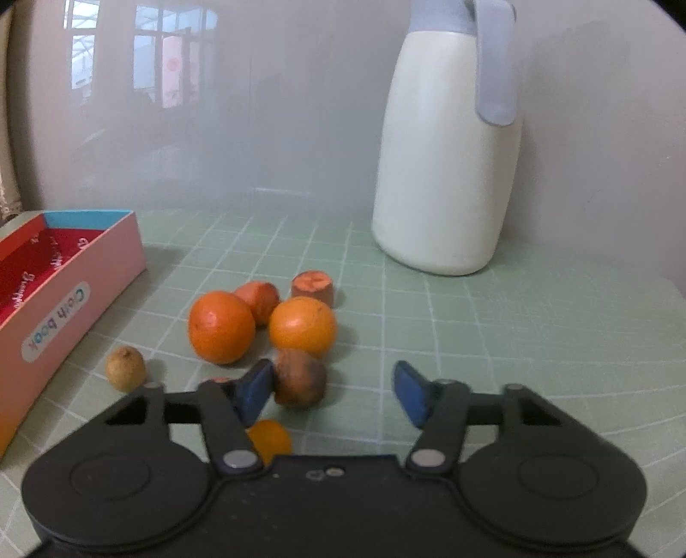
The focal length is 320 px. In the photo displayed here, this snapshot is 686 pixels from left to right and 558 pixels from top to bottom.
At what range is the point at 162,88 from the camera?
0.322m

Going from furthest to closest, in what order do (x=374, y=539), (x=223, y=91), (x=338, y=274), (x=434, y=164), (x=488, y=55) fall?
(x=223, y=91)
(x=338, y=274)
(x=434, y=164)
(x=488, y=55)
(x=374, y=539)

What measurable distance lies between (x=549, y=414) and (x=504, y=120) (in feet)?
0.548

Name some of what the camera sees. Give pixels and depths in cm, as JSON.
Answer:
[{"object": "small tan fruit", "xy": [126, 369], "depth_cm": 14.6}, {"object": "box", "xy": [76, 295], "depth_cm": 17.2}, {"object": "brownish fruit", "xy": [300, 377], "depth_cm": 14.7}, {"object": "cut stub", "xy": [312, 287], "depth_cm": 21.6}, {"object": "white jug", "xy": [445, 163], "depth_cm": 22.0}, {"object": "smaller reddish fruit", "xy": [258, 295], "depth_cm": 19.6}]

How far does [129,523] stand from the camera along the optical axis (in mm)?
33

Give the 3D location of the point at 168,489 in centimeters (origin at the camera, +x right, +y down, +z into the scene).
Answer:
(-3.0, 3.5, 4.3)

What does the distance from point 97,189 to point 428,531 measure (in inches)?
24.13

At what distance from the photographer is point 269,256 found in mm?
289

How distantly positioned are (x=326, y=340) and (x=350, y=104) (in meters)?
0.279

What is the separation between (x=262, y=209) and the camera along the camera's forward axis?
1.241 feet

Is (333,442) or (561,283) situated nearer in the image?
(333,442)

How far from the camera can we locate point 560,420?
0.207 feet

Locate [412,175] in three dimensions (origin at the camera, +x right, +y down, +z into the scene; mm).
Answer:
(62, -94, 239)

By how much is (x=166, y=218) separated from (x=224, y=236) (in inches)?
4.25

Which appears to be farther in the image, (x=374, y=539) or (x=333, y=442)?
(x=333, y=442)

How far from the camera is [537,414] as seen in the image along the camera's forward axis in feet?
0.236

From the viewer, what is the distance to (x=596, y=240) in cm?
34.2

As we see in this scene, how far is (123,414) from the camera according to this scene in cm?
7.0
